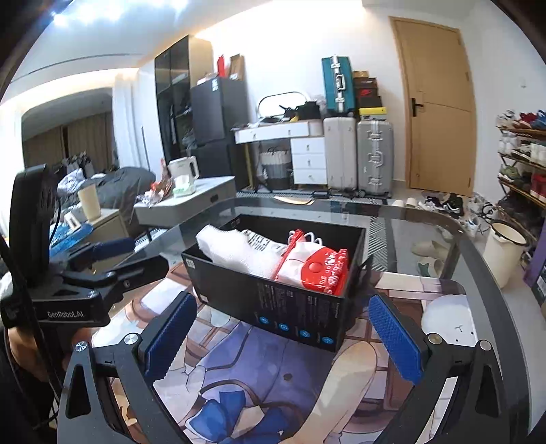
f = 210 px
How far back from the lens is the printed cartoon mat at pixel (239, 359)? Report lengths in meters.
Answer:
0.17
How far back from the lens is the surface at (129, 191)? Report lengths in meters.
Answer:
1.47
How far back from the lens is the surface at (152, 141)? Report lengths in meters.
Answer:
2.60
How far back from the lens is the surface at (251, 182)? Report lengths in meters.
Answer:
2.55
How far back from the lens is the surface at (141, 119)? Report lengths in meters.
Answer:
2.44
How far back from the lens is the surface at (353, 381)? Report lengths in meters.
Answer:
0.14
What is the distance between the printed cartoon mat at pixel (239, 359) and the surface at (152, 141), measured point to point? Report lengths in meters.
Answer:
3.56
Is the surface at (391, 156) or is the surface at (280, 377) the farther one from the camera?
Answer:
surface at (391, 156)
